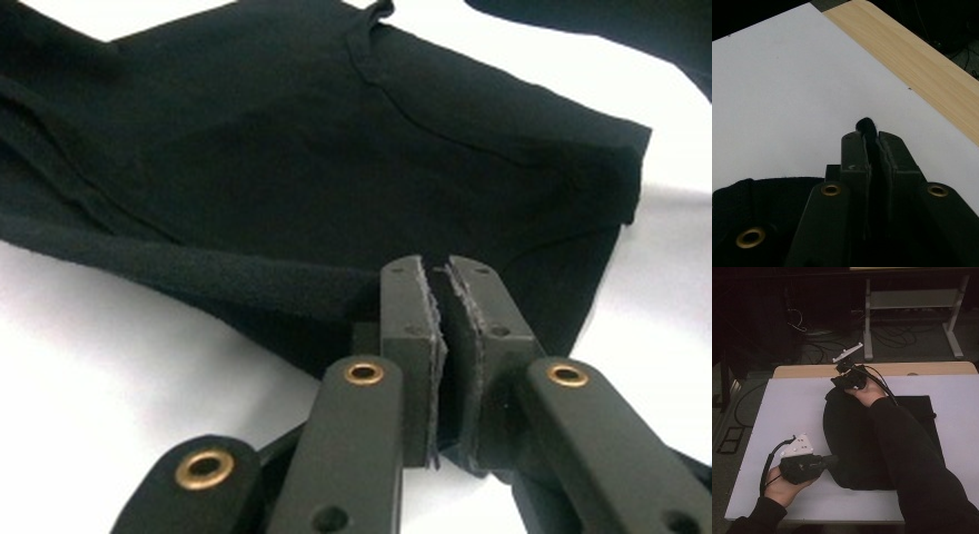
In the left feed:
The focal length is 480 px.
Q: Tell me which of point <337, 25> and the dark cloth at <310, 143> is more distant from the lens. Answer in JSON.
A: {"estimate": "point <337, 25>"}
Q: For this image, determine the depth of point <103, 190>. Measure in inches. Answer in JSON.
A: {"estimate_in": 9.3}
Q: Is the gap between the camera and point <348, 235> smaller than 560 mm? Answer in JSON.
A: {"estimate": true}
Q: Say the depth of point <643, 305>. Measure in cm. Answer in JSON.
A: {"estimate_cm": 22.2}
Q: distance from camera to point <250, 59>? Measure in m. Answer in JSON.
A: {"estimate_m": 0.338}
